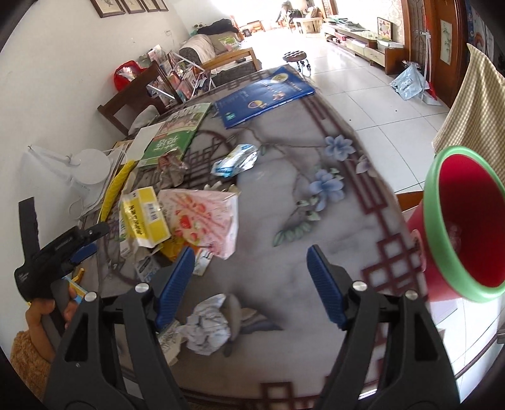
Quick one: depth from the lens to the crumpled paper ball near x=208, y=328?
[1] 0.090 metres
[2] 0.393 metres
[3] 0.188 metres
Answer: 3
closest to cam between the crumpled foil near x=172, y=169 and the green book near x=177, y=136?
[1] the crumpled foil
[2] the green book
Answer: 1
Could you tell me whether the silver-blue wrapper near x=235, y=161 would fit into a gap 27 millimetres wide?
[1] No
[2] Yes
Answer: 1
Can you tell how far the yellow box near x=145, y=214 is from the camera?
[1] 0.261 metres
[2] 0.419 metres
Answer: 1
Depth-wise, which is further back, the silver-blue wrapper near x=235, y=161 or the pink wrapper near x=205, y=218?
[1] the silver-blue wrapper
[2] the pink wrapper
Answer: 1
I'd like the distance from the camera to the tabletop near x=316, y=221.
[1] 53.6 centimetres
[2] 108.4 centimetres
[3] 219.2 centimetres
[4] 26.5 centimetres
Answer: 4
